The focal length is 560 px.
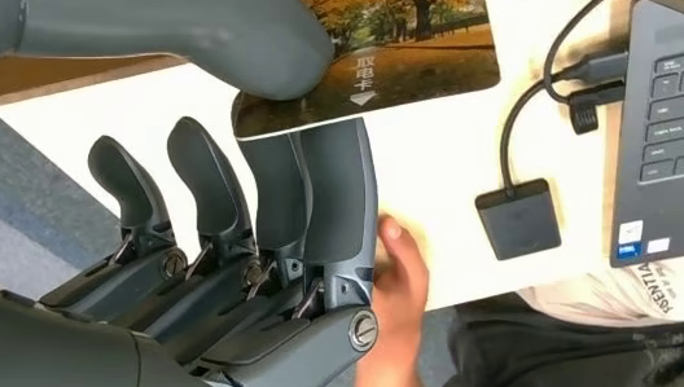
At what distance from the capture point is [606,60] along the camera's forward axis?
37.7 centimetres

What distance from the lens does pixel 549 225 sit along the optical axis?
1.585 feet

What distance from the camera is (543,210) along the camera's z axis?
18.46 inches

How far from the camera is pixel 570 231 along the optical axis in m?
0.506

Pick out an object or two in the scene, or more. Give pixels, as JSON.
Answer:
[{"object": "card", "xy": [390, 14]}]

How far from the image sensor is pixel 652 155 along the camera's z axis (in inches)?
16.75

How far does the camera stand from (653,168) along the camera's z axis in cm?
43.5
